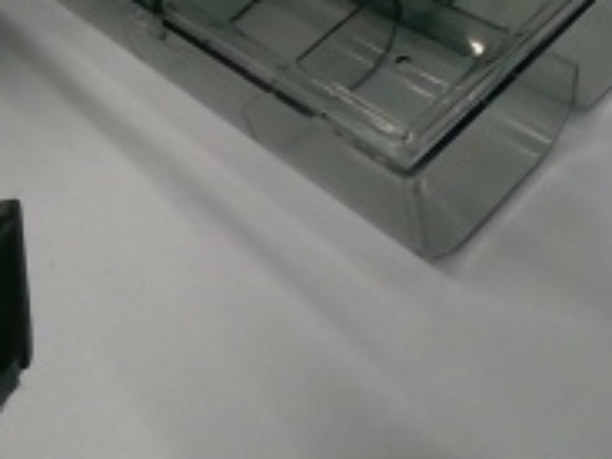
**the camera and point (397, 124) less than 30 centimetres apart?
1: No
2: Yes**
2

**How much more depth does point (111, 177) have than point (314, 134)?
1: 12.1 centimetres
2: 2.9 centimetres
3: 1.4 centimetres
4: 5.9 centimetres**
4

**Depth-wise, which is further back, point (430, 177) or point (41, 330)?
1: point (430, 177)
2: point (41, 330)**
2

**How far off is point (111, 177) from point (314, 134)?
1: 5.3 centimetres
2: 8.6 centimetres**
2

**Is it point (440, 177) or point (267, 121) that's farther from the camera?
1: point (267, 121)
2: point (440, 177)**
1

